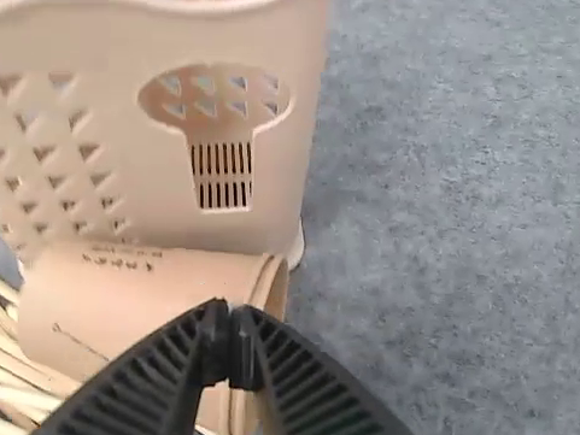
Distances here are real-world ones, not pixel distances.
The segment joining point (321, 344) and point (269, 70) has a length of 13.6 centimeters.
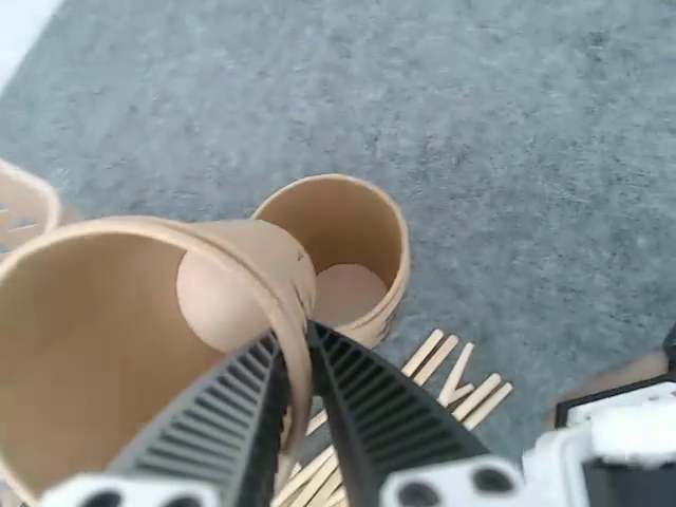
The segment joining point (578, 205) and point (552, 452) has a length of 22.9 centimeters.
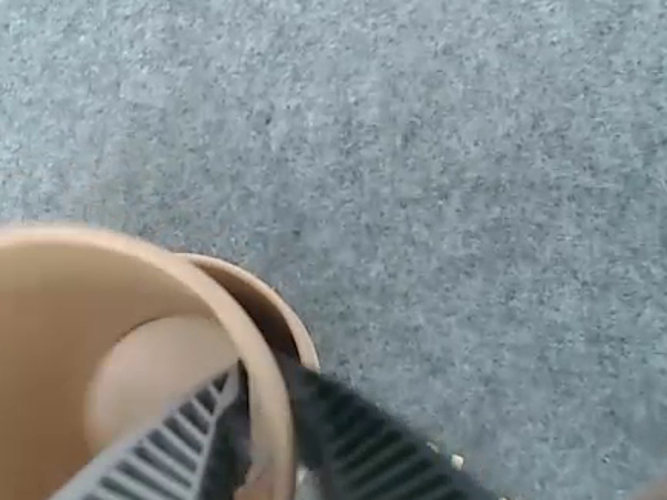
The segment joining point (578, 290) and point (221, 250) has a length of 14.2 centimeters.
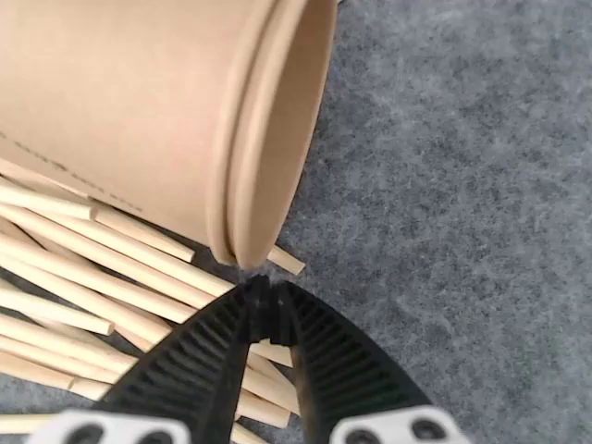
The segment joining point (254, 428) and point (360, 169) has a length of 9.1 centimeters.
